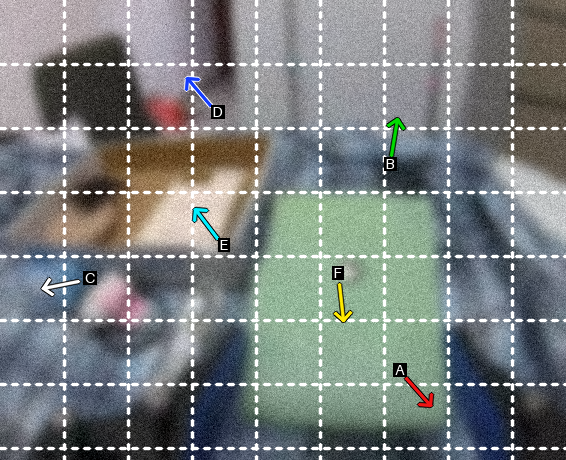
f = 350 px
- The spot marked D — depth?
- 333.5 centimetres.
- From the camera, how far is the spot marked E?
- 29.6 centimetres.
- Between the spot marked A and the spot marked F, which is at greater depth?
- The spot marked F.
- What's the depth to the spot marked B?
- 133.6 centimetres.
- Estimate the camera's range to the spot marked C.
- 22.4 centimetres.
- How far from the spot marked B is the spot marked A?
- 140.4 centimetres.
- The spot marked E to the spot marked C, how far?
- 14.7 centimetres.
